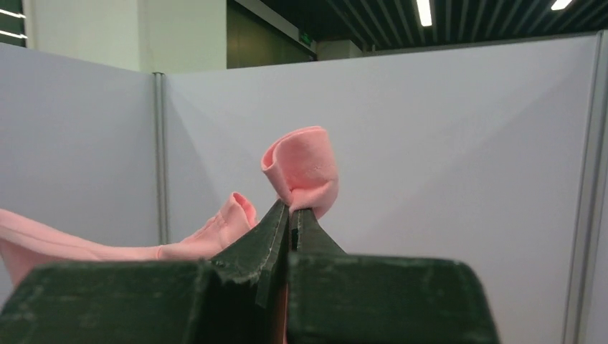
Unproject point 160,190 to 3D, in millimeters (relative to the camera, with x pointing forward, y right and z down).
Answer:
(1106, -508, 72)

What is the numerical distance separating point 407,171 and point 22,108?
0.960 metres

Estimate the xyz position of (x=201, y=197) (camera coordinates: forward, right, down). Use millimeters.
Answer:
(1059, -344, 94)

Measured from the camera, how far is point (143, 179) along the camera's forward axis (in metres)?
1.057

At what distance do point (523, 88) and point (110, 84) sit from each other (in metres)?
1.101

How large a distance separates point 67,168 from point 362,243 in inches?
32.79

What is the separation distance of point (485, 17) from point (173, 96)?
13.735 feet

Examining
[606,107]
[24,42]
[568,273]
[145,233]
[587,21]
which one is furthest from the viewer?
[587,21]

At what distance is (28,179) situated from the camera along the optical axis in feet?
2.473

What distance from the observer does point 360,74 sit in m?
0.812

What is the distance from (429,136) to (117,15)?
8.646 ft

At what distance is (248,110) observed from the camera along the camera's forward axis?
3.136 feet

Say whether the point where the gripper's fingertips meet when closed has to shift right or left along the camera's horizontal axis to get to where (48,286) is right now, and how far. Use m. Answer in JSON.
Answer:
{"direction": "left", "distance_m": 0.021}

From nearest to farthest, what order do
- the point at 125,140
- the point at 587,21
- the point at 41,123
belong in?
1. the point at 41,123
2. the point at 125,140
3. the point at 587,21

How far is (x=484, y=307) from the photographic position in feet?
0.107

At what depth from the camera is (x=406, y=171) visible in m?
0.785

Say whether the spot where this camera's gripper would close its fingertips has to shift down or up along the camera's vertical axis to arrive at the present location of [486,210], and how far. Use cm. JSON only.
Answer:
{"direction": "down", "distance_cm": 7.6}

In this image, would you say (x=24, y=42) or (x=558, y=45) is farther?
(x=24, y=42)

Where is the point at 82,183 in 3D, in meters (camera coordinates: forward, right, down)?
(0.871, -0.626, 0.037)

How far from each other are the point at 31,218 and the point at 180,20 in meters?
2.441

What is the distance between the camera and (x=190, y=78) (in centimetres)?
102.2

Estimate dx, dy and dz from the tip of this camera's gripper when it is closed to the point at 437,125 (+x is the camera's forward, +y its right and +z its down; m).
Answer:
(0.597, 0.339, -0.126)

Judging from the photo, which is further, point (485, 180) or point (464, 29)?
point (464, 29)

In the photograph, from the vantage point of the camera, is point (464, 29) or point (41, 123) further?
point (464, 29)

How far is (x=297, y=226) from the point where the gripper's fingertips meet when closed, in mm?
43

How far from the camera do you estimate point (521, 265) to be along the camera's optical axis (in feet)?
2.286

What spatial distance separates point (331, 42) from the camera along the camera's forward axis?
490.0 cm
